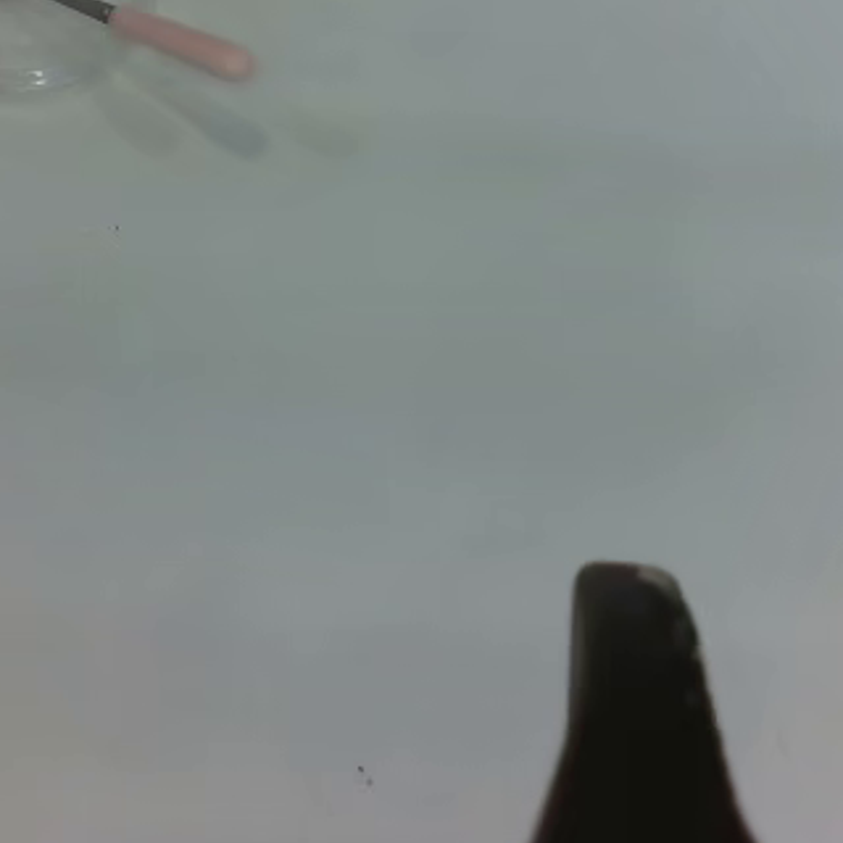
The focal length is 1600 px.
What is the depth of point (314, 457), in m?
0.474
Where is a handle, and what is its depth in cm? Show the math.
Pixel: (212, 54)
Endpoints: (113, 13), (252, 71)
Size in pixels = sqrt((252 - 113)^2 + (71 - 13)^2) = 151 px
Real size: about 4.9 cm
Depth = focal length * real size / size in pixels = 1600 * 4.9 / 151 = 51.9 cm
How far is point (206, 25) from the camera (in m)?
0.544
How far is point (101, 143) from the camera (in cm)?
52.0
